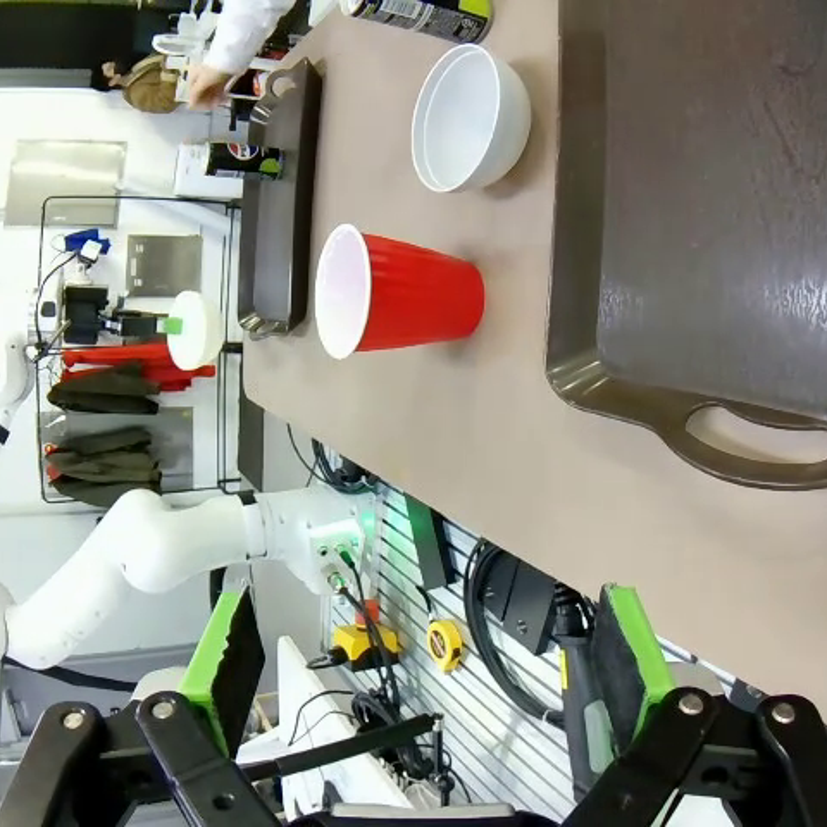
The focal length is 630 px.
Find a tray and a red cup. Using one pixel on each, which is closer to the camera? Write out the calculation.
Tray: at (269, 309), depth ≈ 92.8 cm
Red cup: at (388, 293), depth ≈ 41.5 cm
Compare the depths: 41.5 < 92.8
Answer: red cup
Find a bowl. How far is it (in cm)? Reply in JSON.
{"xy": [472, 112], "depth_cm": 45.5}
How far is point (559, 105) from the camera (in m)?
0.342
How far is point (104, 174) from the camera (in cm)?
386.7
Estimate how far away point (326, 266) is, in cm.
47.5
